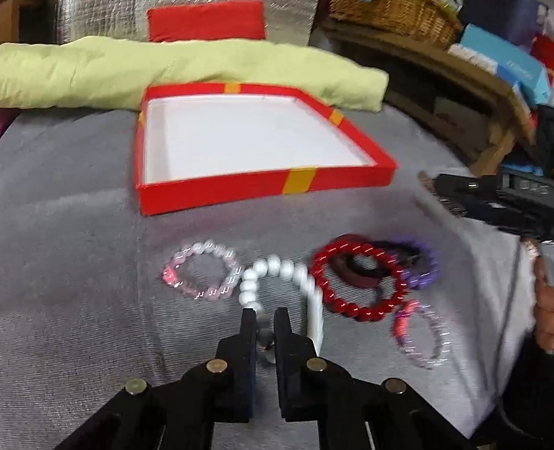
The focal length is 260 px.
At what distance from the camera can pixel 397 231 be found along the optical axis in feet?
0.78

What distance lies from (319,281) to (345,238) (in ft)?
0.19

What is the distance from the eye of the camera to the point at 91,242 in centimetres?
16.4

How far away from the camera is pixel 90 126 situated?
11.23 inches

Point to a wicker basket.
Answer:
(391, 8)

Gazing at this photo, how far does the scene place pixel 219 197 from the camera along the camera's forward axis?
211mm

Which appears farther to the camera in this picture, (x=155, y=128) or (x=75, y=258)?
(x=155, y=128)

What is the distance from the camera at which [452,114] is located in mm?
716

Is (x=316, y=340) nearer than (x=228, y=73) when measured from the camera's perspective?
Yes

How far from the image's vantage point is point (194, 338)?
0.13m

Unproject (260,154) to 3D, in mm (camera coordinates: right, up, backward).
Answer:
(-18, 78, -278)

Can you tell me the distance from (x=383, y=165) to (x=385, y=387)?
276 mm

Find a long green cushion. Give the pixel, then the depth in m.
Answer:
(135,71), 0.292 m

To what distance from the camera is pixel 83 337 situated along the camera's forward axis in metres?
0.11

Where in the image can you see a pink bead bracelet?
[202, 272]

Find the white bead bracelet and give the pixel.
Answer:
[282,272]

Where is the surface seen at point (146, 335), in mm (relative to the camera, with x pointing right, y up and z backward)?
(-76, -64, -127)

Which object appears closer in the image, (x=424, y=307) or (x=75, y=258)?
(x=75, y=258)

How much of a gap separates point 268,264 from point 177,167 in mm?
142

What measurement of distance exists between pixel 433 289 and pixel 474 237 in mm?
156

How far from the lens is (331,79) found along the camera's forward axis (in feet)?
1.49
